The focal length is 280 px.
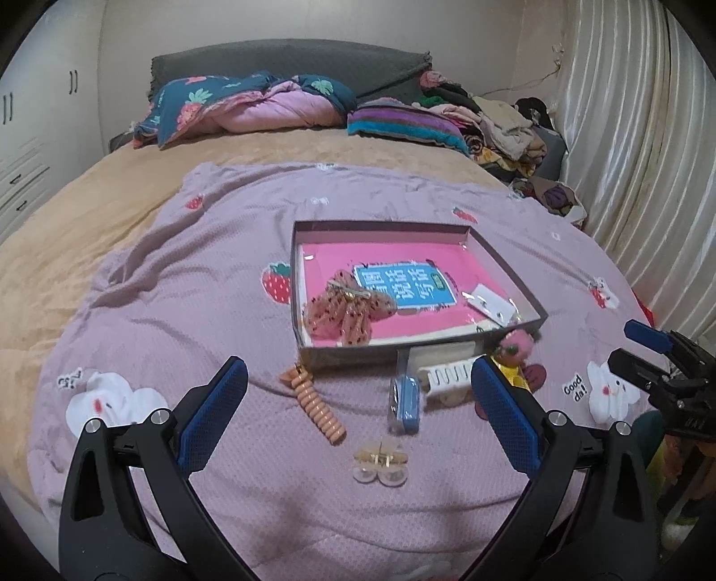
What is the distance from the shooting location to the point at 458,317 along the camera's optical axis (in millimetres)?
327

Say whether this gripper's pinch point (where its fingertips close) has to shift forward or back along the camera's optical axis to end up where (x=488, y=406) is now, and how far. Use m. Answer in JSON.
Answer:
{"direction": "back", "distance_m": 0.040}

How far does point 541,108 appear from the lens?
148.3 centimetres

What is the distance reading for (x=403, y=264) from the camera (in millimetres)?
394

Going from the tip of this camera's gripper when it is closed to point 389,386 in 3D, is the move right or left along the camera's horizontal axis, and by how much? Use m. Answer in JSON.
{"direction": "right", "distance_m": 0.031}

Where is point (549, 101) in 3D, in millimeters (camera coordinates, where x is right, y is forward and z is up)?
(1492, 1380, 1427)

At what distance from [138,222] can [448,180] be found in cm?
83.9

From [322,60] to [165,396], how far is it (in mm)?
2154

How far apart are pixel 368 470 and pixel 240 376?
0.490ft

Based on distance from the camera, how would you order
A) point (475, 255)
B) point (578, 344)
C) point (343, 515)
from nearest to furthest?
point (343, 515)
point (578, 344)
point (475, 255)

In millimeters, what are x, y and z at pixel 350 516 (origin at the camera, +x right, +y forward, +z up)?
(-6, 152, -174)

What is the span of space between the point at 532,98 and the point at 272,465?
2583 mm

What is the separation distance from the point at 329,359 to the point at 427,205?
0.440 meters

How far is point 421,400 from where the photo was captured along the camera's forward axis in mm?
241

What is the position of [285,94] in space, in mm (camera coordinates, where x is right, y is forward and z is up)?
(-349, 1069, 924)

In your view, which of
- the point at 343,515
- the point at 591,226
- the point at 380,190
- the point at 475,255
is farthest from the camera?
the point at 591,226

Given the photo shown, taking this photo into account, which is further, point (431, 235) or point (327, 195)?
point (327, 195)

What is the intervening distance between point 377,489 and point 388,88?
222.5cm

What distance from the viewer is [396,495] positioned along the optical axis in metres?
0.168

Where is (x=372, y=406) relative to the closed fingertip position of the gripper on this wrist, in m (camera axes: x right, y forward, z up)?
(0.013, 0.100, -0.074)

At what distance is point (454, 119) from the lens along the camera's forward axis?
1.437m

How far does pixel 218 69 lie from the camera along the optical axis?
1338 mm

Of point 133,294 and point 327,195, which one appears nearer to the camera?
point 133,294

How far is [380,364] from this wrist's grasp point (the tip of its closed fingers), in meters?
0.136

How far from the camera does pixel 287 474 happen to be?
173mm

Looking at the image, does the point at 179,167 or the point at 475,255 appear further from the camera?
the point at 179,167

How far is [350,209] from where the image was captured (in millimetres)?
500
